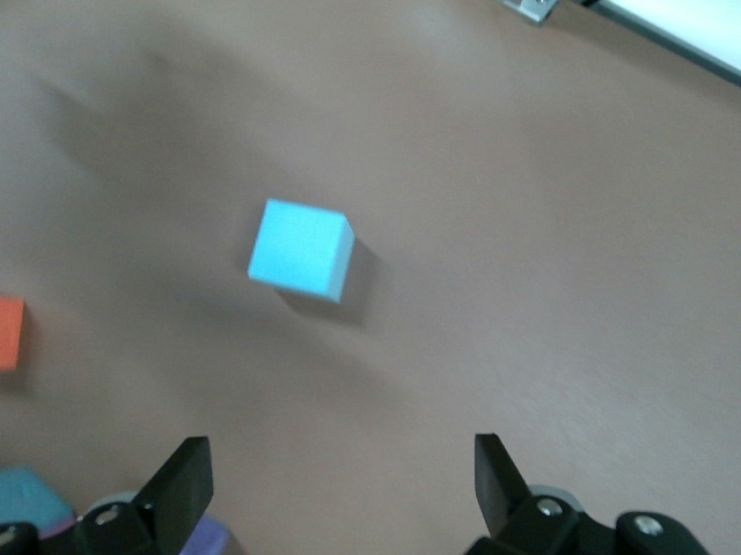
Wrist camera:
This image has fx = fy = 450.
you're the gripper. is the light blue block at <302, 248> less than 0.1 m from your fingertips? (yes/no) no
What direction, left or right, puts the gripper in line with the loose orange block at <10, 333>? left
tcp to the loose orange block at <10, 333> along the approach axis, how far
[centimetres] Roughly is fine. 22 cm
